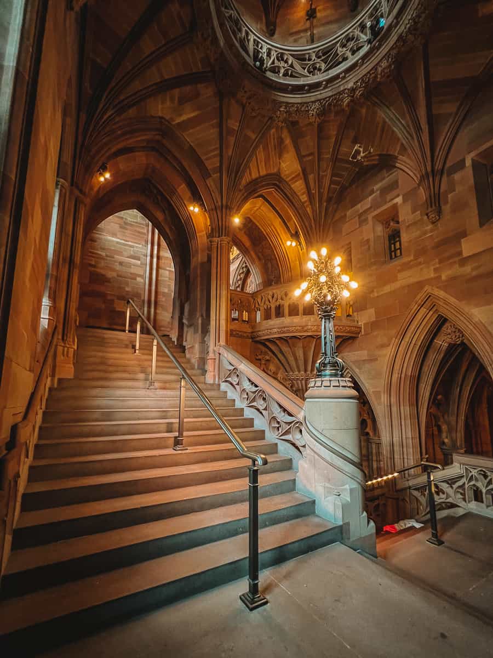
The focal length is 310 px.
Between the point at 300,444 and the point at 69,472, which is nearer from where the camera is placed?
the point at 69,472

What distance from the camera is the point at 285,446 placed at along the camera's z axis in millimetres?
3738

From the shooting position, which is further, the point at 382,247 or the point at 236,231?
the point at 236,231

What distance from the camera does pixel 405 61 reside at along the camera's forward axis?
6.11 metres

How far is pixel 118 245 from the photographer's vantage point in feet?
36.3

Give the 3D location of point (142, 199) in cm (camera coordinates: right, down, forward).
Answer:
(-297, -369, 890)

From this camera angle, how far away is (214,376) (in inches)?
234

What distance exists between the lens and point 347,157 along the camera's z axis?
7.86 meters

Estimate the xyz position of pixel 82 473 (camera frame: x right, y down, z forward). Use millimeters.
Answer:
(-1395, 1232, 2656)

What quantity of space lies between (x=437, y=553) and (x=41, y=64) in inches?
209

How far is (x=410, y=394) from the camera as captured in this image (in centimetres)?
666

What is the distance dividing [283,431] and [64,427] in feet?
7.74

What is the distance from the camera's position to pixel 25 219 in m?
1.78

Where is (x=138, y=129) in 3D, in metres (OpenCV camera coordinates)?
(-2.22, -4.09, 6.38)

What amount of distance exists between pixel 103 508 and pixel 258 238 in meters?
9.50

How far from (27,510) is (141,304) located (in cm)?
943

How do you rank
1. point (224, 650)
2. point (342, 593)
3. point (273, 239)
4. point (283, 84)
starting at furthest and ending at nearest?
point (273, 239) → point (283, 84) → point (342, 593) → point (224, 650)

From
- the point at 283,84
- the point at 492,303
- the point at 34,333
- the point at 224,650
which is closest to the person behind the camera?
the point at 224,650

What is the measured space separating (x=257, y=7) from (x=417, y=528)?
11341 millimetres

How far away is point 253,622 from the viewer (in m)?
1.71

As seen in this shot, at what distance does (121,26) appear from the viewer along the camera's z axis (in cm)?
511

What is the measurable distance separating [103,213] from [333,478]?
28.7ft

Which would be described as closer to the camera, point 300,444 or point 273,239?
point 300,444
